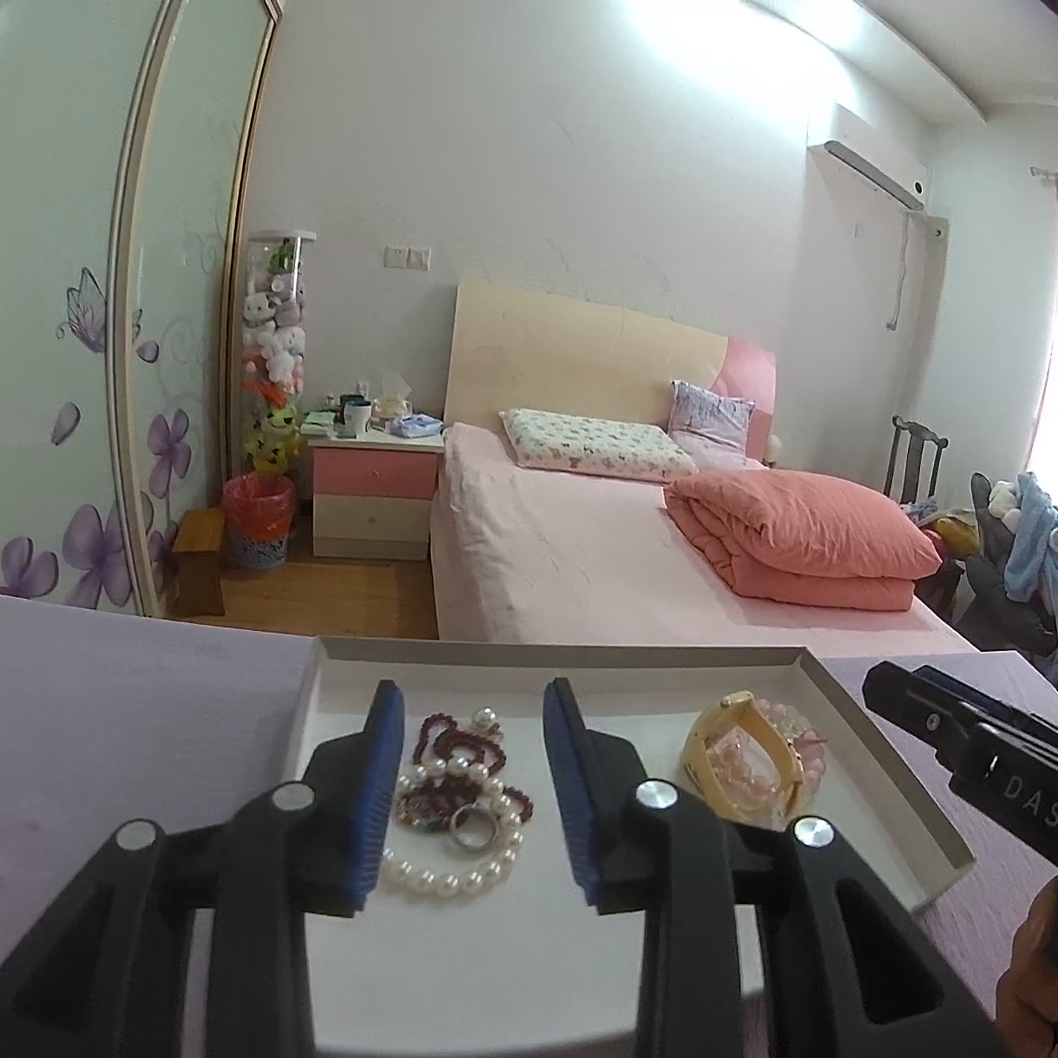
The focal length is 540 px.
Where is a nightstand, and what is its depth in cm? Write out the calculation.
Position in the image: (372, 483)
Endpoints: (372, 558), (376, 431)
Size in the image = √((376 − 372)² + (558 − 431)²) = 127 px
True size ≈ 46.4 cm
Depth = focal length × true size ÷ size in the image = 540 × 46.4 ÷ 127 = 197.3 cm
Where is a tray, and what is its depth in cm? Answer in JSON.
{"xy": [512, 969], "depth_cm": 15.7}
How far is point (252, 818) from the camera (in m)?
0.07
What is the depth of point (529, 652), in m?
0.29
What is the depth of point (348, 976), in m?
0.14
